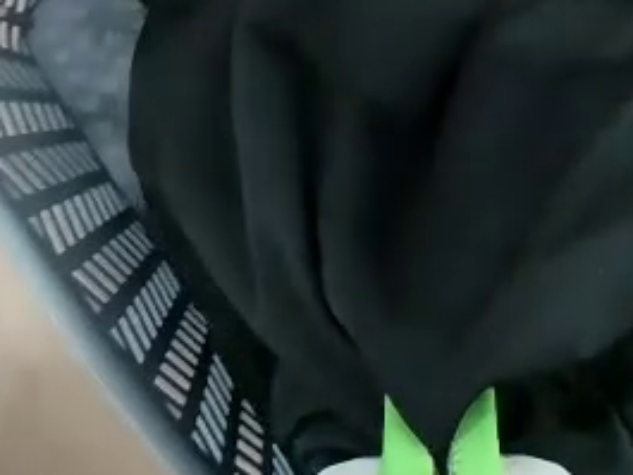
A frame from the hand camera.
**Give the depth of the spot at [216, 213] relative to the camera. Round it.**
roughly 23 cm

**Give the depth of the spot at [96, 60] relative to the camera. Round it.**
roughly 31 cm

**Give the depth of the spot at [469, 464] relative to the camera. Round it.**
roughly 12 cm

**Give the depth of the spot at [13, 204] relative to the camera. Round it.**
roughly 20 cm

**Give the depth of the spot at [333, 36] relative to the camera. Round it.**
roughly 23 cm

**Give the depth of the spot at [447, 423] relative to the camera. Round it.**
roughly 13 cm

